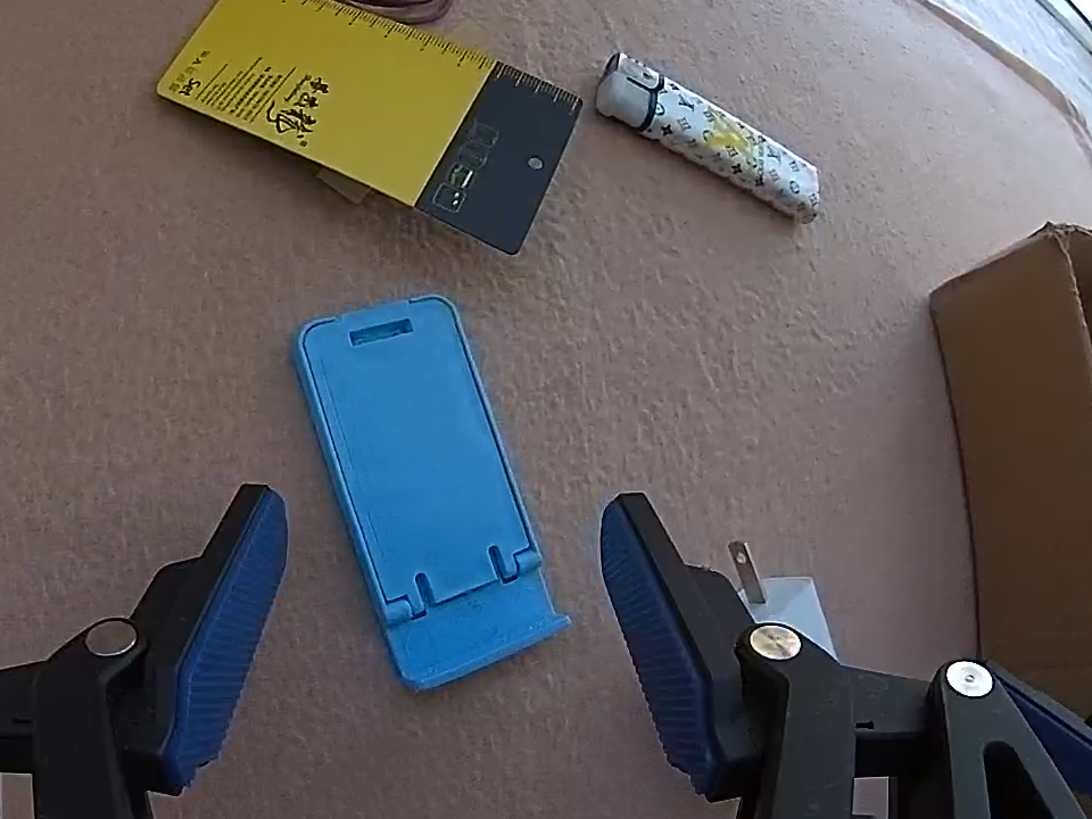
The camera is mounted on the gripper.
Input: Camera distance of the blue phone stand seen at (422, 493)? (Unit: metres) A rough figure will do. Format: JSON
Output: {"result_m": 0.14}
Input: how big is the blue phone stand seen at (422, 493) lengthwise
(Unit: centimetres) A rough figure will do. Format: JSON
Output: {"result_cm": 8}
